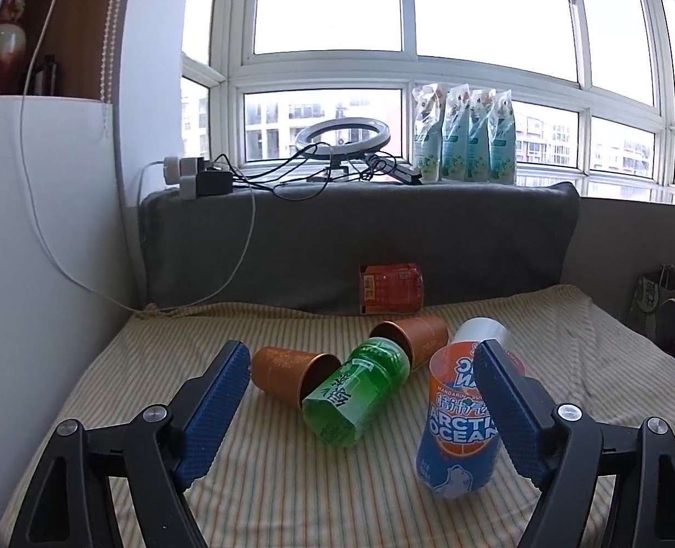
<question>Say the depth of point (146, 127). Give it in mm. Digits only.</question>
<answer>593</answer>
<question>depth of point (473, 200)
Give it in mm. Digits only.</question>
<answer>551</answer>
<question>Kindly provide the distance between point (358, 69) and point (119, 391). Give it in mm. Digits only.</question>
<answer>1270</answer>
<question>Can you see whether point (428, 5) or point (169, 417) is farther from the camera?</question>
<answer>point (428, 5)</answer>
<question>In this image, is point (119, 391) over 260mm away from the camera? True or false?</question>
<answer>true</answer>
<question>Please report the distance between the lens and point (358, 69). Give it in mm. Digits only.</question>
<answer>1134</answer>
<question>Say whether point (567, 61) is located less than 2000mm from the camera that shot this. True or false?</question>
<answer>true</answer>
